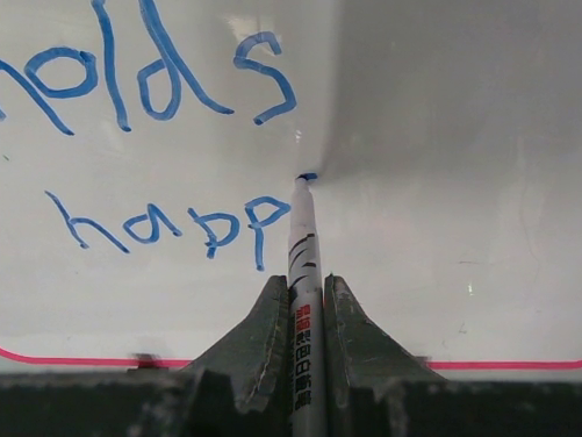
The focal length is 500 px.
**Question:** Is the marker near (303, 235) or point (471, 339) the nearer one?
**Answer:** the marker near (303, 235)

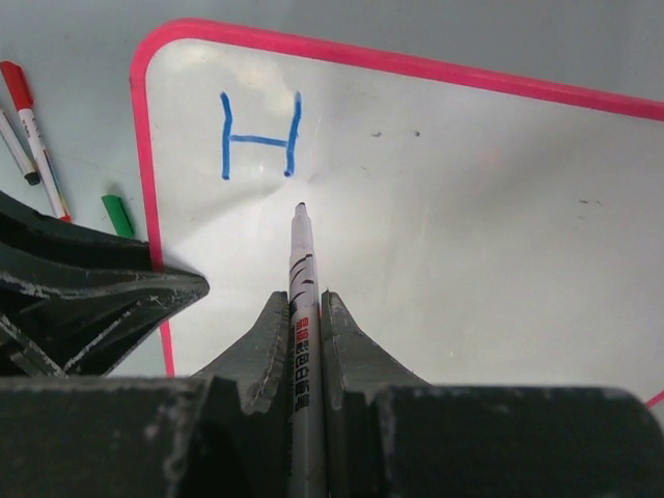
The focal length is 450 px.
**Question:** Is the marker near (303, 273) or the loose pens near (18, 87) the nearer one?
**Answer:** the marker

